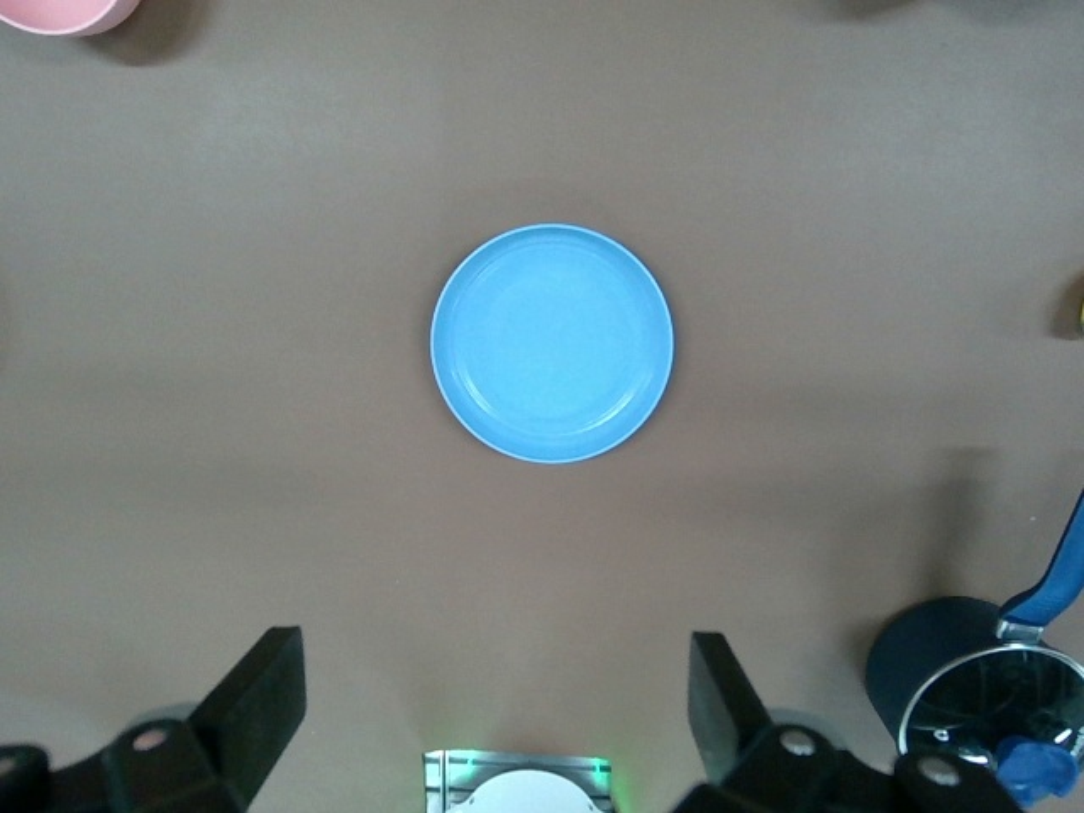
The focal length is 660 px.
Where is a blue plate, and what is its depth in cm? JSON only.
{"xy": [551, 348], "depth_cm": 56.0}
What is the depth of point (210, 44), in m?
0.508
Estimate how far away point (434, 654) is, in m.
0.651
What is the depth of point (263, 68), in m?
0.511
